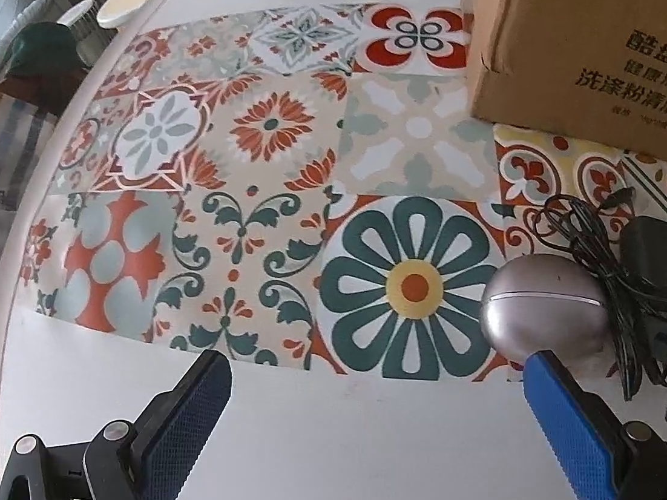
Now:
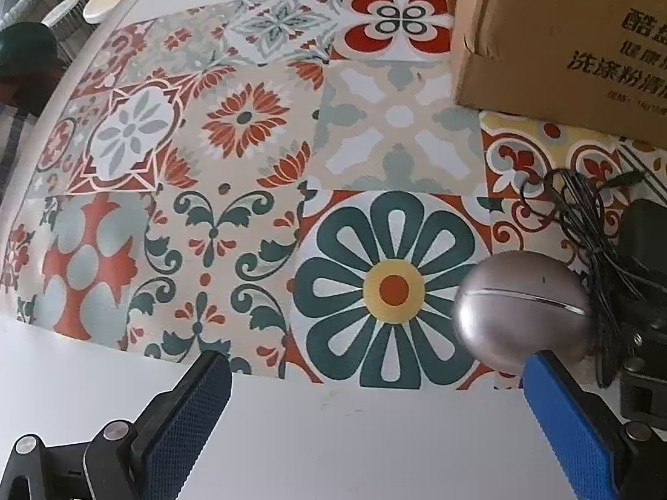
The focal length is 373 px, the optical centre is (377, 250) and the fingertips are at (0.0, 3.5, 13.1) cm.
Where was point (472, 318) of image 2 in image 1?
[499, 317]
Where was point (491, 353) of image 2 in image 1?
[515, 348]
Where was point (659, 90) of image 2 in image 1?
[660, 105]
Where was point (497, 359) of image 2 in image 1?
[521, 354]
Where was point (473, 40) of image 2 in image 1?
[489, 58]
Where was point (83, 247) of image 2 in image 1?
[108, 243]
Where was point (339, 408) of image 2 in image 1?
[360, 399]
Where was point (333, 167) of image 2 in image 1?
[357, 173]
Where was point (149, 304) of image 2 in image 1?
[176, 298]
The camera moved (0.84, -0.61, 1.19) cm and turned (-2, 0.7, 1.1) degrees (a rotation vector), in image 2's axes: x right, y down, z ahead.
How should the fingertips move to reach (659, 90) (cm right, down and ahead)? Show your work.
Match in image 1: (660, 105)
Lens distortion: too large to triangulate
Depth ~ 14.3 cm
Right of the camera ~ 15.1 cm
Down from the camera ~ -8.5 cm
From the fingertips = (right, down, depth) - fingertips = (15.1, -8.5, 14.3) - (0.0, 3.5, 13.1) = (15.1, -12.0, 1.2) cm
Between the fingers? no
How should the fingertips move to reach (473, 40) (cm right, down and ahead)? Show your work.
Match in image 1: (489, 58)
Lens distortion: too large to triangulate
Depth ~ 15.0 cm
Right of the camera ~ 4.5 cm
Down from the camera ~ -9.8 cm
From the fingertips = (right, down, depth) - fingertips = (4.5, -9.8, 15.0) - (0.0, 3.5, 13.1) = (4.5, -13.3, 1.9) cm
Between the fingers? no
